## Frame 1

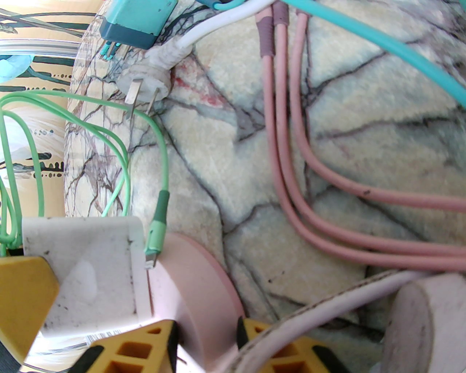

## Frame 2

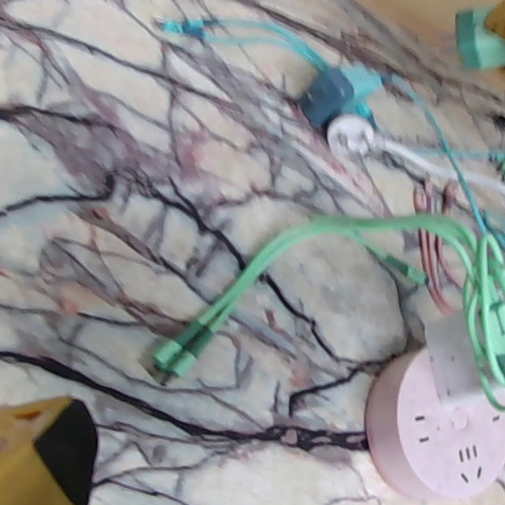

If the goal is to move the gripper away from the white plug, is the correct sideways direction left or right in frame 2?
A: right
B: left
B: left

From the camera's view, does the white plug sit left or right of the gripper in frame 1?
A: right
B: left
B: left

